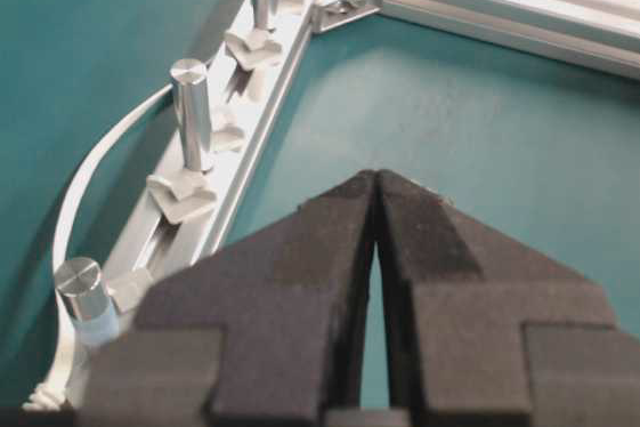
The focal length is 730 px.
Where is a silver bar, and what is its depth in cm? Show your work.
Pixel: (188, 72)
Edge pixels: (177, 116), (209, 114)
Apparent span = √((209 - 177)² + (116 - 114)²) = 32 px
True span ≈ 1.1 cm
Distance from the camera = focal length × true span / apparent span = 730 × 1.1 / 32 = 25.1 cm
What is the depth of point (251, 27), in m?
0.33
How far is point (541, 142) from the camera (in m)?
0.35
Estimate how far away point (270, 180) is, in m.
0.32
